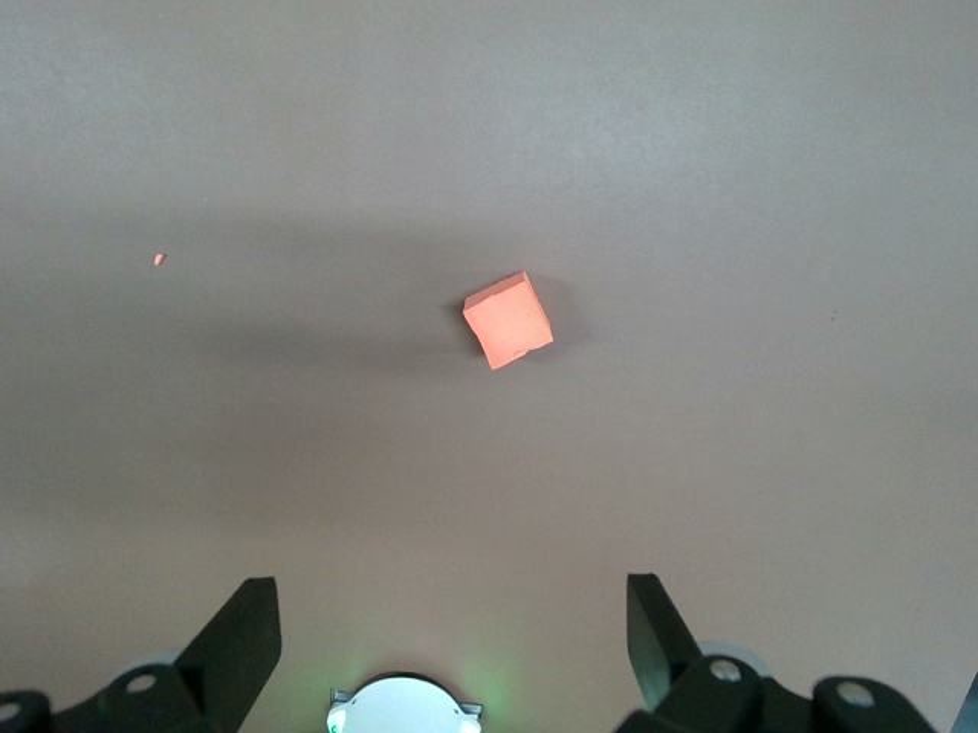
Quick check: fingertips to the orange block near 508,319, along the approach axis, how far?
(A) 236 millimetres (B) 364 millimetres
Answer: (B)
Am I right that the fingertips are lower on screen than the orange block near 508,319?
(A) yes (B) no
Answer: (A)
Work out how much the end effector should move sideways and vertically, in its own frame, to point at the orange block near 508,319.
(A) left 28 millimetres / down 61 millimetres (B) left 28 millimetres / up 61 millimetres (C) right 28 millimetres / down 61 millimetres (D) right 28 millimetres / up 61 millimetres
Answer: (D)
